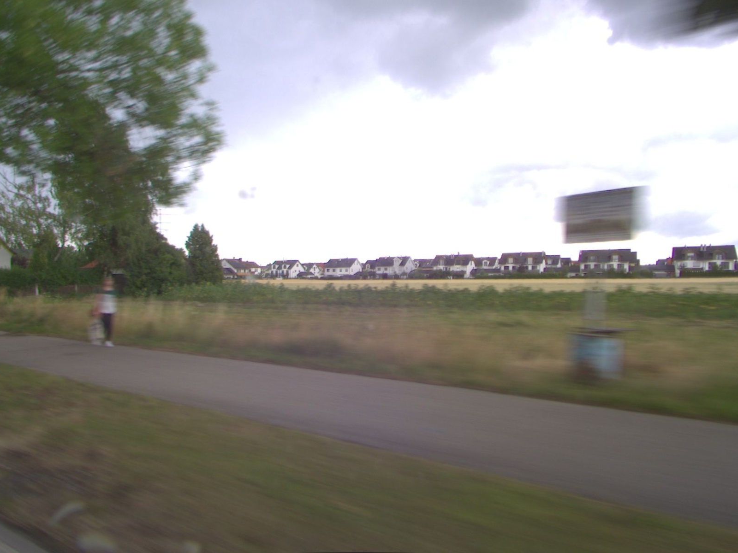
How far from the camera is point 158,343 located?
36.1 feet

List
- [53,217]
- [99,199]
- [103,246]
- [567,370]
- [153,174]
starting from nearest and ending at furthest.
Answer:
[567,370], [153,174], [99,199], [53,217], [103,246]

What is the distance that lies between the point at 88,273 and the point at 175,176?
3740cm

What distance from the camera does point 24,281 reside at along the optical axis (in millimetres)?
35633

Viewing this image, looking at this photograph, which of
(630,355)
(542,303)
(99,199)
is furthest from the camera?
(542,303)

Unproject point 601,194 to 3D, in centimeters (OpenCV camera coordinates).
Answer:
(333, -114, 663)

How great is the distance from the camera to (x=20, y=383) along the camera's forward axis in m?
6.68

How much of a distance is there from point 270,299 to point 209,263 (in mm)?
18022

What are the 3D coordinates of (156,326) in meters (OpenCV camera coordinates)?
(-5.83, 1.31, 12.23)

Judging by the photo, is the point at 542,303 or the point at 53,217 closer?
the point at 542,303

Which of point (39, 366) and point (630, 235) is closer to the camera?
point (630, 235)

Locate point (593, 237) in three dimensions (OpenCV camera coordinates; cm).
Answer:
(325, -54, 667)

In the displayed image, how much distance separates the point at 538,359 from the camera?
8320 millimetres

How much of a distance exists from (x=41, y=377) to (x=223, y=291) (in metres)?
30.8

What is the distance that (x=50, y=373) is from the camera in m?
7.50

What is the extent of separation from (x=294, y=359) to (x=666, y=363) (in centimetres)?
678

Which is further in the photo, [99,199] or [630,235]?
[99,199]

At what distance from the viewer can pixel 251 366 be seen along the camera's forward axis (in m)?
8.53

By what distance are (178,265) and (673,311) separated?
129 feet

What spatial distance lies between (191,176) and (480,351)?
6.16 metres

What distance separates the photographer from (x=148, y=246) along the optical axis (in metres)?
42.8

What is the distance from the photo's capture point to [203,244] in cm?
4786

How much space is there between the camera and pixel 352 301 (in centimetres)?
2917
